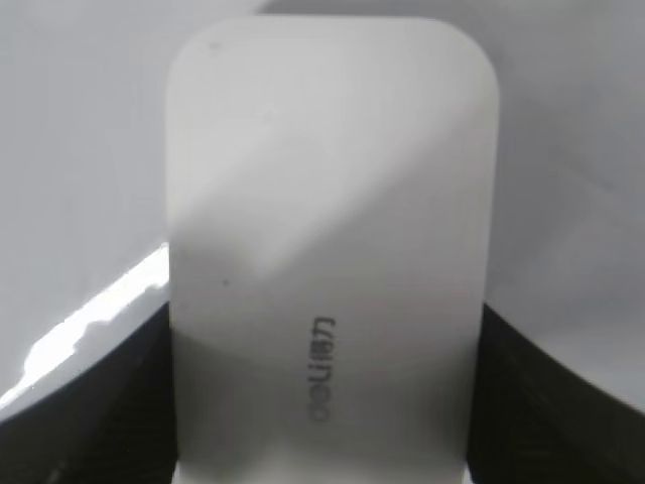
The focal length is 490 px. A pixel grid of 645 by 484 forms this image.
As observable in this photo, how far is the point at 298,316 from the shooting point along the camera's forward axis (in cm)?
9.4

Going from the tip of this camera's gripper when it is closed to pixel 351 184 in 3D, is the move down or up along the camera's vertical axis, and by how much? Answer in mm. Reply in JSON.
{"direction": "up", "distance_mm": 33}

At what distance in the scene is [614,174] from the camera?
12.8cm

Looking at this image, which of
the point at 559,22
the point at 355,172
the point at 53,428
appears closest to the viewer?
the point at 53,428

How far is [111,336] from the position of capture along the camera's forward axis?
159mm

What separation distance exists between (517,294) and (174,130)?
0.328 ft

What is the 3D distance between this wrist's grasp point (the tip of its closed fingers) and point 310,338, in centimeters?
2.7

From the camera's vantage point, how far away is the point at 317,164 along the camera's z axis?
0.291ft

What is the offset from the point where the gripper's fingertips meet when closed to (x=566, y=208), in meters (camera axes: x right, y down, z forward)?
(0.065, -0.029, 0.010)

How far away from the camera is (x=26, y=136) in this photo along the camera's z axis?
0.477 ft

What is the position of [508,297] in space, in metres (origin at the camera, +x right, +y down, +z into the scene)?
(0.051, 0.021, 0.137)

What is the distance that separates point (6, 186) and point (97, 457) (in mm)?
113

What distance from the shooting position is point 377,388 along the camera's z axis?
0.096m

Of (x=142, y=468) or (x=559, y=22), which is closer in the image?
(x=142, y=468)

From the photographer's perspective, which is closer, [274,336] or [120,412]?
[120,412]

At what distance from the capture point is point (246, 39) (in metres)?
0.086

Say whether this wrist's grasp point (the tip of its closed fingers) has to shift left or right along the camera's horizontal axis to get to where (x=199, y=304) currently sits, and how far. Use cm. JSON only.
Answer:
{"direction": "left", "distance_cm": 2.3}

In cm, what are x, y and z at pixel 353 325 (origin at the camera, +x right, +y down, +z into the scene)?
(0.5, 1.9, 9.4)

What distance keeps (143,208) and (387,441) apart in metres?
0.096

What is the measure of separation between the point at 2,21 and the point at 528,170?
5.87 inches

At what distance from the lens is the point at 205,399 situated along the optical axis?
97 mm

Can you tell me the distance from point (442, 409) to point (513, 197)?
0.061 metres

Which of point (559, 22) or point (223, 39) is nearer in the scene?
point (223, 39)

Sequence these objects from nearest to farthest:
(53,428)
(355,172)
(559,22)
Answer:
(53,428)
(355,172)
(559,22)

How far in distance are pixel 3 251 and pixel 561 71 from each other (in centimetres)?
16.6

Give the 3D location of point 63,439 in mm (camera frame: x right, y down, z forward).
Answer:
(-34, 28, 65)

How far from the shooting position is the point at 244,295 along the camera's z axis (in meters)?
0.093
